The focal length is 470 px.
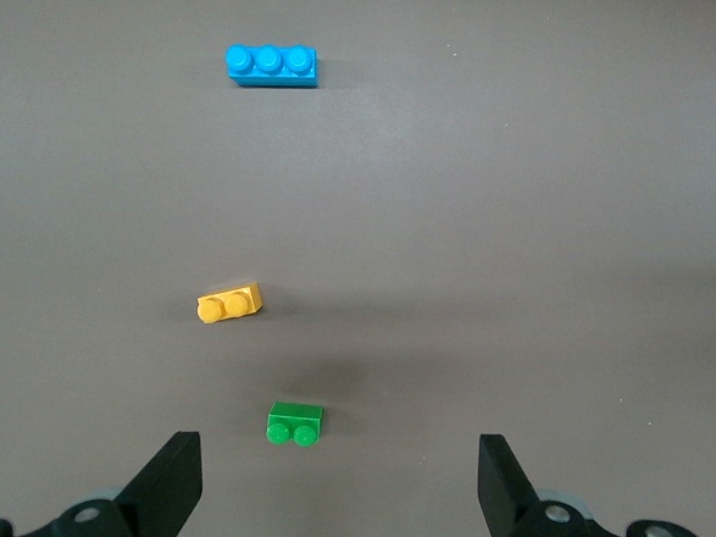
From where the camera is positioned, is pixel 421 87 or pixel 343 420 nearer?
pixel 421 87

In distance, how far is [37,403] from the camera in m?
0.611

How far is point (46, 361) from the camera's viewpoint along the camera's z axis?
60.3 cm

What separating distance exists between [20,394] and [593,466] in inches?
29.62

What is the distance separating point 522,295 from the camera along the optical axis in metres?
0.585

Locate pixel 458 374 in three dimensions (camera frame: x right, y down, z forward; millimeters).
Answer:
(128, 135, 601)

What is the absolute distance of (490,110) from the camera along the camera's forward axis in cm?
55.2

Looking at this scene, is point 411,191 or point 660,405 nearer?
point 411,191

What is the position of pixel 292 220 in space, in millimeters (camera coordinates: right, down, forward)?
(-79, -58, 574)

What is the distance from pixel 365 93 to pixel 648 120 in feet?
1.117

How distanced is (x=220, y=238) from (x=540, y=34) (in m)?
0.448

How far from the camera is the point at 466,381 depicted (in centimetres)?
60.3

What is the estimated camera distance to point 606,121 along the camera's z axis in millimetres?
552

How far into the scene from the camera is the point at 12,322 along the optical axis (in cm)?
59.5

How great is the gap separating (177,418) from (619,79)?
0.686 metres

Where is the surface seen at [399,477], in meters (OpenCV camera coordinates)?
(0.055, 0.277, 0.624)

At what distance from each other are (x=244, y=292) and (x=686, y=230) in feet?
1.784

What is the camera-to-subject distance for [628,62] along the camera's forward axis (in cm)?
54.2

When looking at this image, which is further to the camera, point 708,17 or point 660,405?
point 660,405

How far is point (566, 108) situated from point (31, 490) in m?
0.834

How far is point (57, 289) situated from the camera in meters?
0.588
